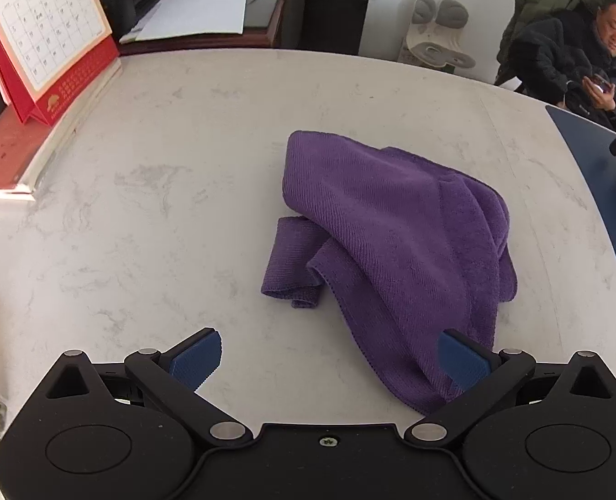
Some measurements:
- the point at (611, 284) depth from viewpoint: 30.0 centimeters
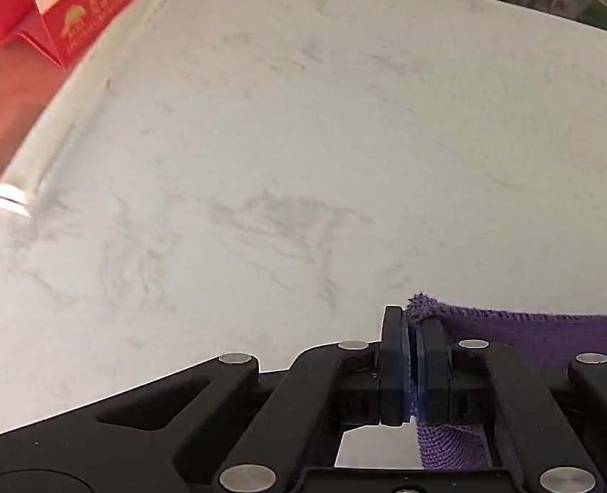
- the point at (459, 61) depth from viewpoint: 39.0 centimeters
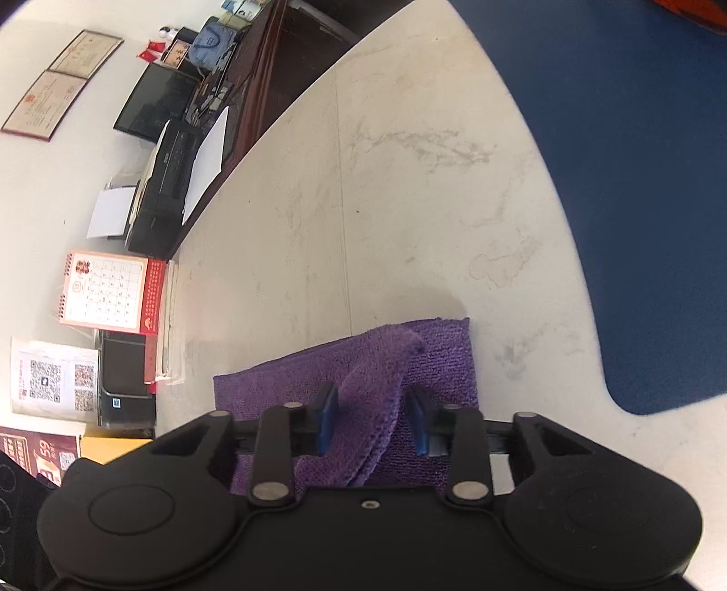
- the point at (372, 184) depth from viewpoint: 24.1 centimeters
